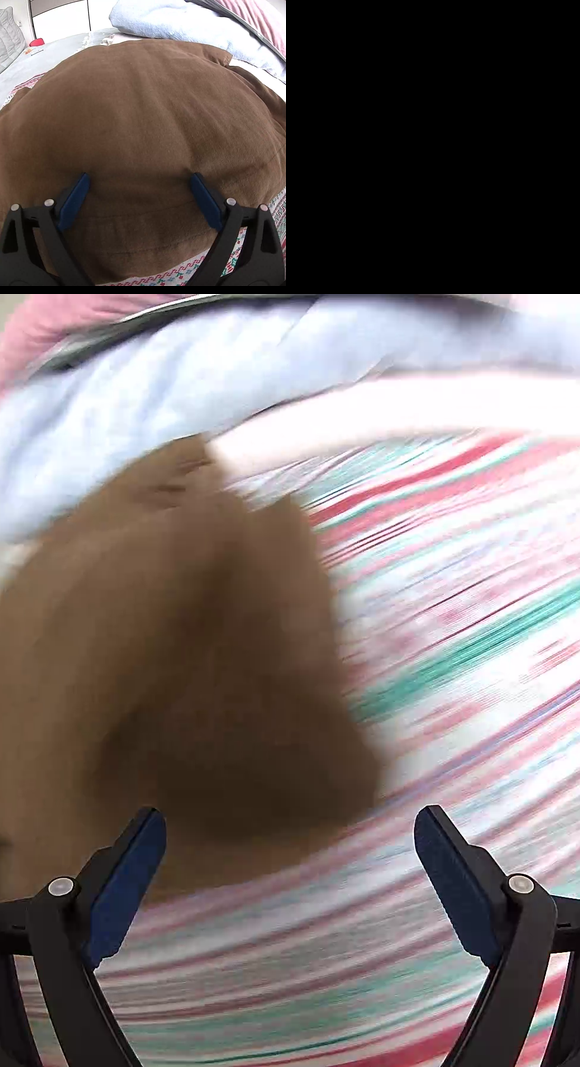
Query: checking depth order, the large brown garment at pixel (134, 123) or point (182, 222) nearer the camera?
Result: point (182, 222)
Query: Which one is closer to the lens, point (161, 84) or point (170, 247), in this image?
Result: point (170, 247)
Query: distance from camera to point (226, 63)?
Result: 25.8cm
